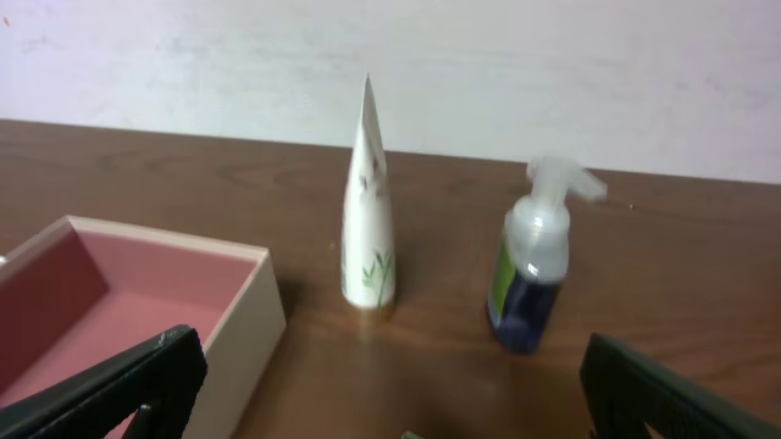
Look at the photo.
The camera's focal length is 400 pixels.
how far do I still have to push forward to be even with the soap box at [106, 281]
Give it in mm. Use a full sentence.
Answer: Moving straight along its axis, the tool tip reaches the level of the soap box at [106, 281] after 243mm.
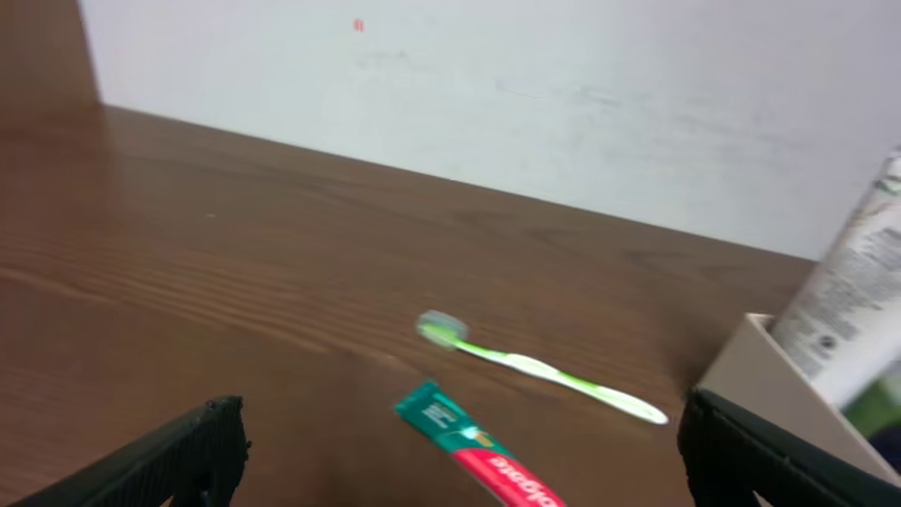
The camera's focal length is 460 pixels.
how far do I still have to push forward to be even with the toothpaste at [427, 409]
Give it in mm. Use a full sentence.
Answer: Moving straight along its axis, the tool tip reaches the level of the toothpaste at [427, 409] after 146mm.
